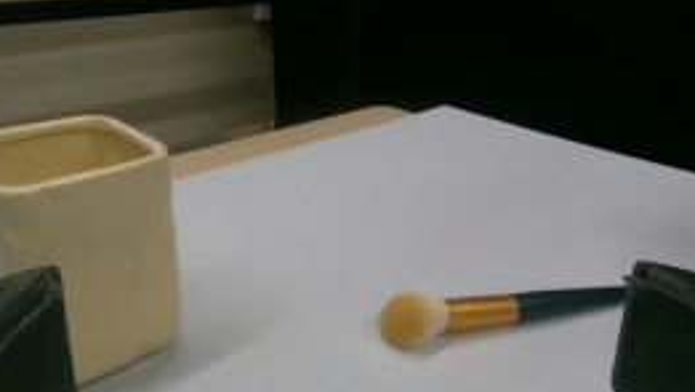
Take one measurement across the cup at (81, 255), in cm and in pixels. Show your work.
True span ≈ 12.9 cm
Edges: (50, 122), (109, 371)
Span in pixels = √((109 - 50)² + (371 - 122)²) = 256 px
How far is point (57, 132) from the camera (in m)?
0.296
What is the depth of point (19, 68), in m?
1.422
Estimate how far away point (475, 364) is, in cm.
30.4
